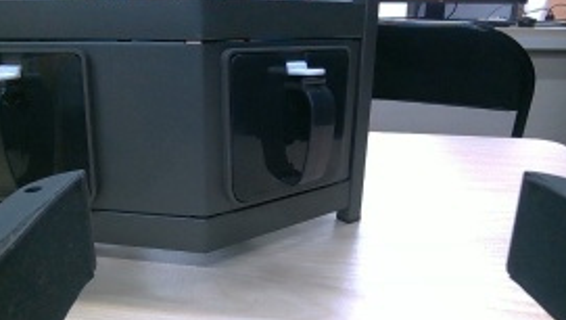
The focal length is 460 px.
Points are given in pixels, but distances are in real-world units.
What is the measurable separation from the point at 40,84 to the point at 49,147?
35mm

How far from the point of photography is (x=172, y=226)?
0.248 m

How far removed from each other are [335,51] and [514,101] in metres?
0.739

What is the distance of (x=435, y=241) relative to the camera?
12.22 inches

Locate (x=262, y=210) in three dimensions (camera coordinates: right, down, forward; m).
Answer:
(-0.013, 0.030, 0.271)

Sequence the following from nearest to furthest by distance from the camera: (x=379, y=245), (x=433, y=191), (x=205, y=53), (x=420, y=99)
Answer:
(x=205, y=53)
(x=379, y=245)
(x=433, y=191)
(x=420, y=99)

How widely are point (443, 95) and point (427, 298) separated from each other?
0.793 metres

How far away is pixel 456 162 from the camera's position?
0.506m

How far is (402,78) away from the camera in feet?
3.262

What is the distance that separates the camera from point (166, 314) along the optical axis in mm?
218

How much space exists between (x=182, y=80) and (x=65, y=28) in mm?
70

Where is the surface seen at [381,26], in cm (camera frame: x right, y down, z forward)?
(20.5, -28.1, 96.6)

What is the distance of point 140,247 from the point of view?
0.257 meters

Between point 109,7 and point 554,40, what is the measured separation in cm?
159.3

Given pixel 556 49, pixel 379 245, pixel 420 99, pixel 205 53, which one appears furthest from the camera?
pixel 556 49

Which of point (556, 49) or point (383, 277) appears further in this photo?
point (556, 49)

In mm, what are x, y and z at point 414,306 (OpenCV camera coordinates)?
(67, 74, 235)

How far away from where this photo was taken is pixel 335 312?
0.227 m

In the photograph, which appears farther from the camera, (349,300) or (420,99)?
(420,99)

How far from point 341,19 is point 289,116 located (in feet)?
0.231

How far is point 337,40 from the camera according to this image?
11.18 inches

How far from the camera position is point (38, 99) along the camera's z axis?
9.55 inches

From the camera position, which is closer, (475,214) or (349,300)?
(349,300)
